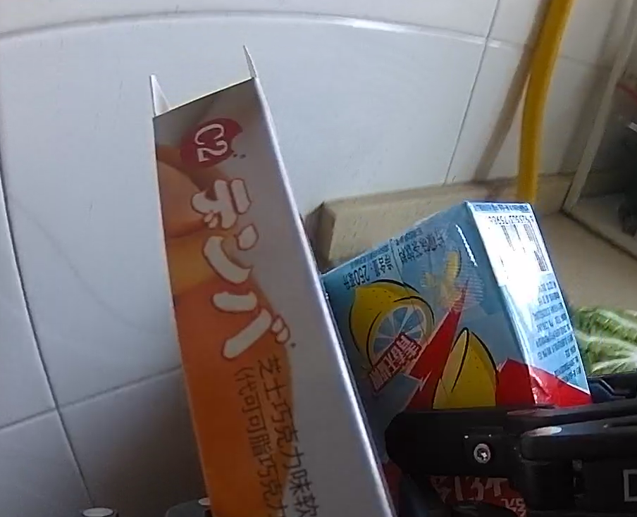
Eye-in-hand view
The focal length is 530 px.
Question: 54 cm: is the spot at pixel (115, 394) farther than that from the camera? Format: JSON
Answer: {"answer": false}

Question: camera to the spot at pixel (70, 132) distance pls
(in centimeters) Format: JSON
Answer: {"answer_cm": 23.8}

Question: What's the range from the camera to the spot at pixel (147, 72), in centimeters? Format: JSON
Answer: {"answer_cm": 24.5}

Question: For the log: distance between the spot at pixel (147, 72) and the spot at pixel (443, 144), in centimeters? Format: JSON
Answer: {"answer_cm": 23.7}

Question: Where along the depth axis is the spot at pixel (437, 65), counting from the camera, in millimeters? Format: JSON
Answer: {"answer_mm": 349}

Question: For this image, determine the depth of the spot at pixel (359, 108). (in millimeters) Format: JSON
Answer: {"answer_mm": 334}

